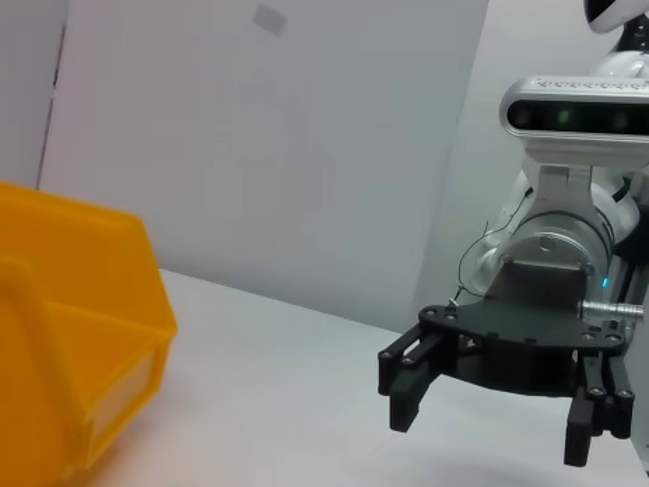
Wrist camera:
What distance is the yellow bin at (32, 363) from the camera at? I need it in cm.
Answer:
Approx. 37.3 centimeters
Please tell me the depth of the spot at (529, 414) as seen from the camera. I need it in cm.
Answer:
Approx. 67.9 centimeters
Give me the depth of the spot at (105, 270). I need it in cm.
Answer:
Approx. 49.3 centimeters
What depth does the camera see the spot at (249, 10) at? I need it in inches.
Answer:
Approx. 32.5 inches
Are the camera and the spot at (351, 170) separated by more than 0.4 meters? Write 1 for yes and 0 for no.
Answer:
1
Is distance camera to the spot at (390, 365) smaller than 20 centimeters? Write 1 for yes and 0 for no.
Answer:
0
